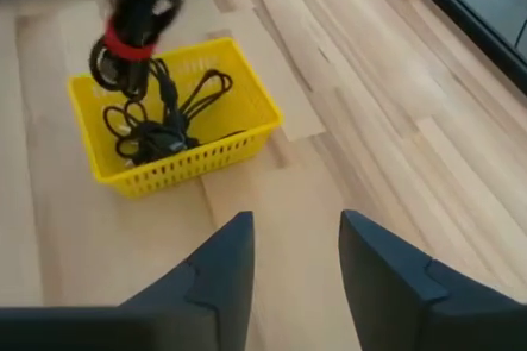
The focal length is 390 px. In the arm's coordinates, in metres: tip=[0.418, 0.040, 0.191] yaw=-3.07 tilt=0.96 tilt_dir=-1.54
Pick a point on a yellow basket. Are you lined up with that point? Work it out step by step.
Yellow basket: at (176, 123)
Where the gripper would land if lowered straight down: (259, 346)
Error right in the picture ≈ -0.075 m
Error up in the picture ≈ 0.168 m
Picture right, in the arm's axes = (cos(yaw), sin(yaw)) = (cos(-3.07), sin(-3.07)) = (-0.997, -0.072)
Picture up, in the arm's axes = (-sin(yaw), cos(yaw)) = (0.072, -0.997)
Move = error right × picture right + error up × picture up = -0.075 × (-0.997, -0.072) + 0.168 × (0.072, -0.997) = (0.087, -0.162) m
Target = tip + move = (0.418, 0.040) + (0.087, -0.162) = (0.505, -0.122) m
Distance to move = √(0.087² + (-0.162)²) = 0.184 m
Lined up (within 0.02 m)? 0.184 ≥ 0.02, so no
